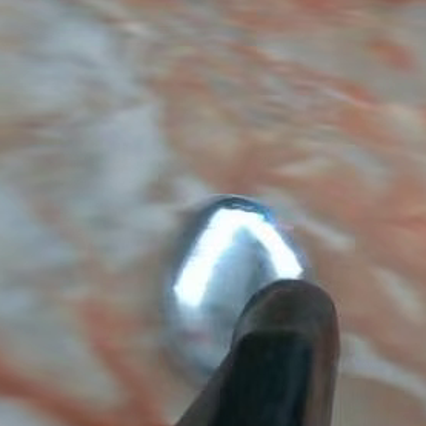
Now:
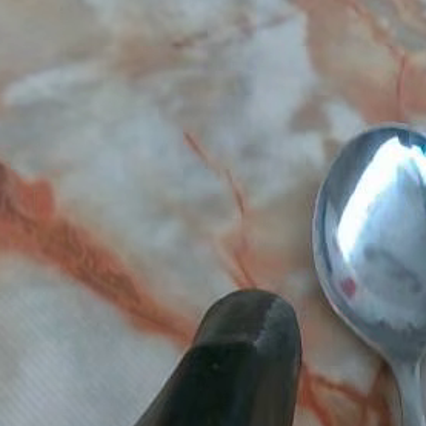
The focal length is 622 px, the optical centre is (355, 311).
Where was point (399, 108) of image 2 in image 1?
[244, 179]
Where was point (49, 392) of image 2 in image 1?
out of view
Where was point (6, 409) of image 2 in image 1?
out of view
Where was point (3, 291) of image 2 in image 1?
out of view
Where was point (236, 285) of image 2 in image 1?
[88, 346]
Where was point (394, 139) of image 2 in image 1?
[233, 207]
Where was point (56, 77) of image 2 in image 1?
out of view
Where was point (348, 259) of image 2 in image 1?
[193, 315]
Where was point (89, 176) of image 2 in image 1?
out of view
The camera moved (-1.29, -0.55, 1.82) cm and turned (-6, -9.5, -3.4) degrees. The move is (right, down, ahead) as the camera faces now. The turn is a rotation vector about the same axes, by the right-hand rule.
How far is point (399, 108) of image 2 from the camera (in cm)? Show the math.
Match in image 1: (244, 179)
Lens distortion: small
Without the rotation = (244, 179) rotated by (6, 9.5, 3.4) degrees = (357, 108)
Shift in x = 357 - 399 = -42 px
Pixels from centre = 357 - 355 = 2 px
Depth = (focal length * move right - pixels from centre * move ahead) / shift = (622 * (-1.29) - 2 * 1.82) / (-42) = (-802.38 - 3.64) / (-42) = -806.02 / (-42) = 19.2 cm
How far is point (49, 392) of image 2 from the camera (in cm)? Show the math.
Match in image 1: out of view, so can't triangulate
Depth ~ 13.9 cm
